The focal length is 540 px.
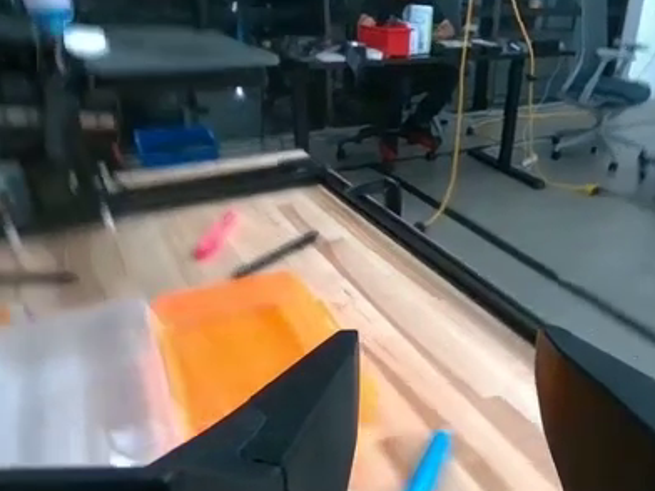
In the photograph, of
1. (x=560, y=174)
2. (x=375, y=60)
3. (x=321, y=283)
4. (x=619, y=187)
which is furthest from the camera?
(x=560, y=174)

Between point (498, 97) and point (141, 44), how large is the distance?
3.29 m

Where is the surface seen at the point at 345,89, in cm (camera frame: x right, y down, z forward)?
(12.8, -104.6, 365.7)

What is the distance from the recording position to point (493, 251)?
2.52 metres

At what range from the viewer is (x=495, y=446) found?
0.38 metres

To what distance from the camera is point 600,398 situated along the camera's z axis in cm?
7.0

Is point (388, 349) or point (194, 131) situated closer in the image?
point (388, 349)

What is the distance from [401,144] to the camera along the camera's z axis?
3.78 meters

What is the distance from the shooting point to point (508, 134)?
11.254 ft

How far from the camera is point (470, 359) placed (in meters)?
0.47

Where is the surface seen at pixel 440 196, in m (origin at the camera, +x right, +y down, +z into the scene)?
(0.675, -0.292, 3.166)

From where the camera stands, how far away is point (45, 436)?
1.351 feet

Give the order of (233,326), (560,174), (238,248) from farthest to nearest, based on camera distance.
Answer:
(560,174), (238,248), (233,326)

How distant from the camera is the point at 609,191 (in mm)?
3216

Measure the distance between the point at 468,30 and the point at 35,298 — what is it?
277.7 cm

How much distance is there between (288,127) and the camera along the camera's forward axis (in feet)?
12.35

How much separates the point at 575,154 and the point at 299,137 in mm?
2203

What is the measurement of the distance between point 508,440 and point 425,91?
3347 millimetres

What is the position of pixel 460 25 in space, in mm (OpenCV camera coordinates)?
(835, -1374, 3324)

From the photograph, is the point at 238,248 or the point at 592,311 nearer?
the point at 238,248

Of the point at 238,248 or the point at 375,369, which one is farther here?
the point at 238,248

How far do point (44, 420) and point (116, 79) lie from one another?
76.8 centimetres

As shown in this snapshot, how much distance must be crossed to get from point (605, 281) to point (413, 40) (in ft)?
4.82
